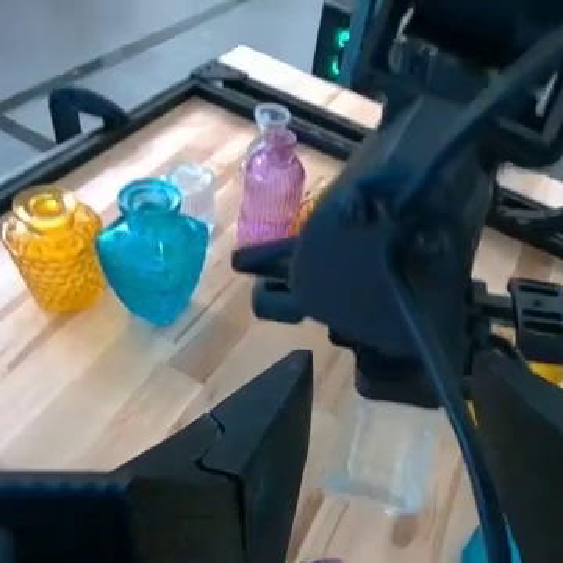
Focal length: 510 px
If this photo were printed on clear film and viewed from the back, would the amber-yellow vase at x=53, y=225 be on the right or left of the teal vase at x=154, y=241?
right
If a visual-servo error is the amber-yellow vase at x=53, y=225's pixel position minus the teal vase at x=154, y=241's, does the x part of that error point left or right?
left
